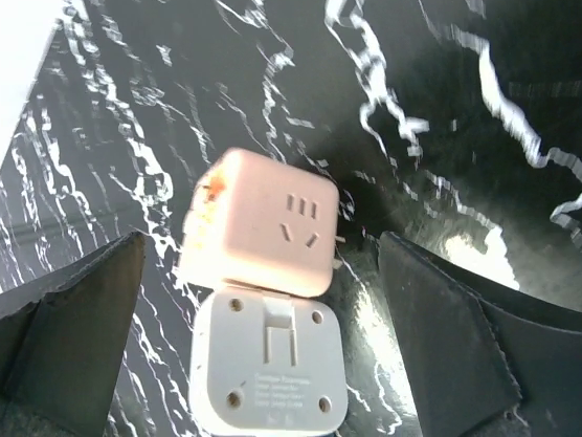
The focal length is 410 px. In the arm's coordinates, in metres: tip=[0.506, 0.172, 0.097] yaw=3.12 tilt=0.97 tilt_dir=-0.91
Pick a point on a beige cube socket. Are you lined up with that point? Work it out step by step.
Beige cube socket: pixel (262, 217)
Going straight down, the gripper lands at: (344, 215)
Error right in the picture ≈ -0.019 m
Error up in the picture ≈ 0.004 m
Picture right, in the arm's axes = (cos(yaw), sin(yaw)) = (cos(3.12), sin(3.12)) = (-1.000, 0.022)
Picture up, in the arm's axes = (-sin(yaw), cos(yaw)) = (-0.022, -1.000)
Move = error right * picture right + error up * picture up = -0.019 * (-1.000, 0.022) + 0.004 * (-0.022, -1.000) = (0.019, -0.004) m
New position = tip + move = (0.506, 0.172) + (0.019, -0.004) = (0.525, 0.168) m
Length of the move = sqrt(0.019^2 + (-0.004)^2) = 0.019 m
Lined up (within 0.02 m)? 0.019 < 0.02, so yes
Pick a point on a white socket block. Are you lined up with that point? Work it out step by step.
White socket block: pixel (266, 350)
Going straight down, the gripper lands at: (344, 215)
Error right in the picture ≈ -0.004 m
Error up in the picture ≈ -0.047 m
Picture right, in the arm's axes = (cos(yaw), sin(yaw)) = (cos(3.12), sin(3.12)) = (-1.000, 0.022)
Picture up, in the arm's axes = (-sin(yaw), cos(yaw)) = (-0.022, -1.000)
Move = error right * picture right + error up * picture up = -0.004 * (-1.000, 0.022) + (-0.047) * (-0.022, -1.000) = (0.005, 0.047) m
New position = tip + move = (0.506, 0.172) + (0.005, 0.047) = (0.511, 0.219) m
Length of the move = sqrt(0.005^2 + 0.047^2) = 0.047 m
Lined up (within 0.02 m)? 0.047 >= 0.02, so no
